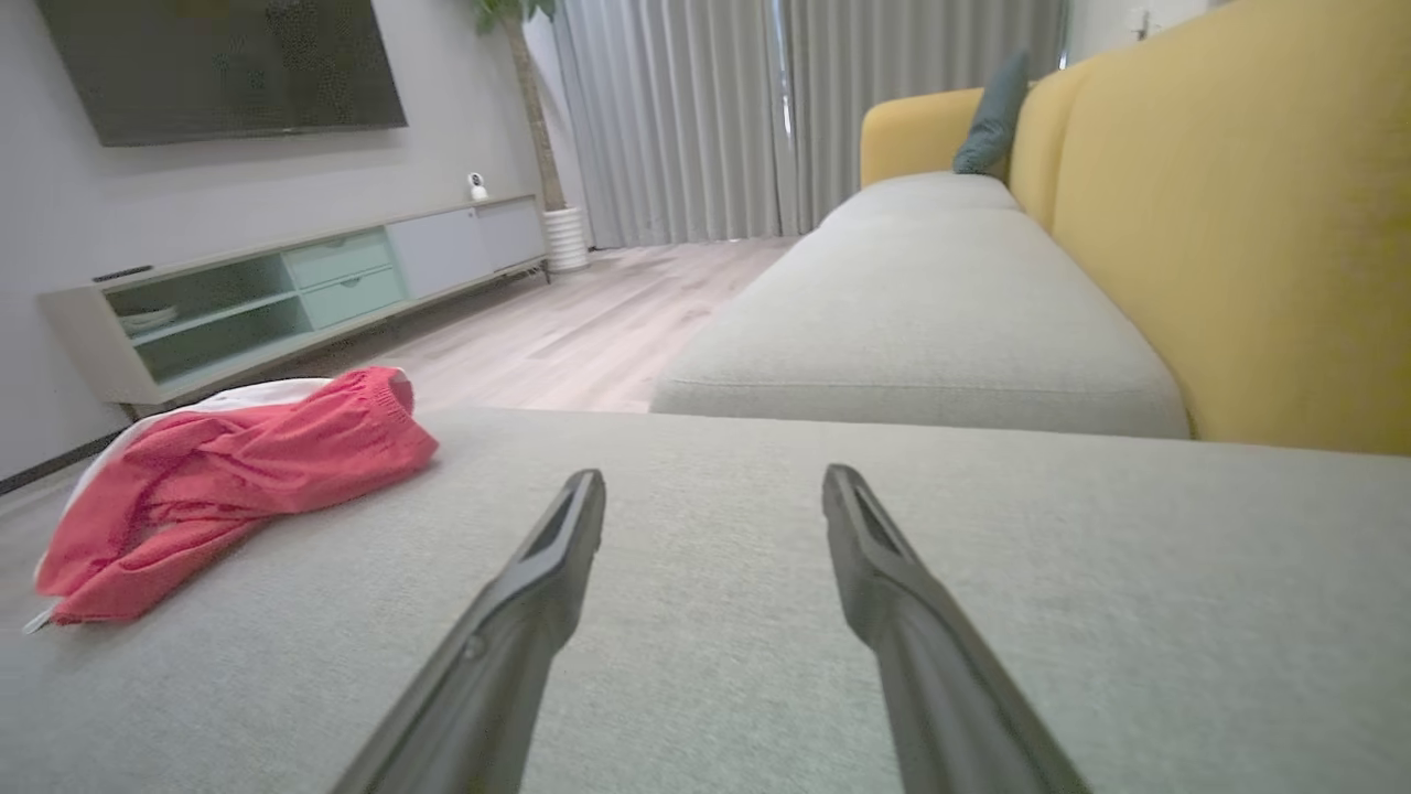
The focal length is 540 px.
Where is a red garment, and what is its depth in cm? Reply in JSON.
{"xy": [227, 470], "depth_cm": 35.9}
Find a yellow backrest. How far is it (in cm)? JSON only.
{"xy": [1231, 200], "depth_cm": 46.7}
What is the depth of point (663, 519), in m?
0.310
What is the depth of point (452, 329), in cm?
245.2
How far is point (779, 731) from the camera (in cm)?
18.8
